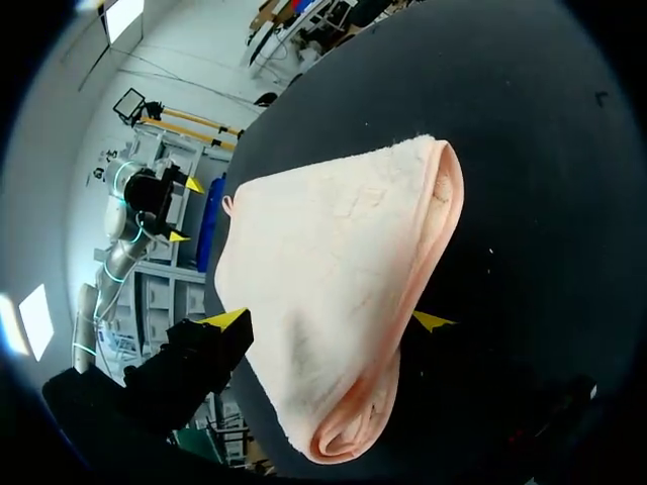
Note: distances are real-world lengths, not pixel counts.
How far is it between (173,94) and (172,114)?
316 millimetres

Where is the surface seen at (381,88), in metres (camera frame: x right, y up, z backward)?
(0.049, 0.141, -0.157)

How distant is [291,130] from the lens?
11.57 inches

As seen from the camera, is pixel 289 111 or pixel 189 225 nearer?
pixel 289 111

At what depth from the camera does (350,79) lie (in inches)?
7.80

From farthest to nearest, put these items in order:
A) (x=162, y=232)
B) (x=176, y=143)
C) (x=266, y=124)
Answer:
(x=176, y=143) → (x=266, y=124) → (x=162, y=232)

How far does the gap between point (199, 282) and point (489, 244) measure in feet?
7.26

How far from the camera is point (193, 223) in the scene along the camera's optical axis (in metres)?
1.78

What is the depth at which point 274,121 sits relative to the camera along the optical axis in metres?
0.37

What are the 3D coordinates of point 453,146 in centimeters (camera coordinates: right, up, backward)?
(7.5, 5.7, -10.3)

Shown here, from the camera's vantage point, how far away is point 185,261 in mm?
1782

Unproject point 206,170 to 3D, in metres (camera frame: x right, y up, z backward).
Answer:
(-1.162, 0.669, -1.716)

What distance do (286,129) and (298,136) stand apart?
6.1cm

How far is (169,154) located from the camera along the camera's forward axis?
1471 millimetres

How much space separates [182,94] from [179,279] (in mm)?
1984

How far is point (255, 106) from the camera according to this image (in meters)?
2.02

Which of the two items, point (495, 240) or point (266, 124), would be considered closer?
point (495, 240)

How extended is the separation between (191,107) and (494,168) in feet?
8.53

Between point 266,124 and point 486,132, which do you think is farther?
point 266,124

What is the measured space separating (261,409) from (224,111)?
2561mm

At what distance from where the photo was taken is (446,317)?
0.312 ft

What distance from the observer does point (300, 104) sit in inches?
11.56

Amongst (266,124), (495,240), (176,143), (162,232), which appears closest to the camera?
(495,240)
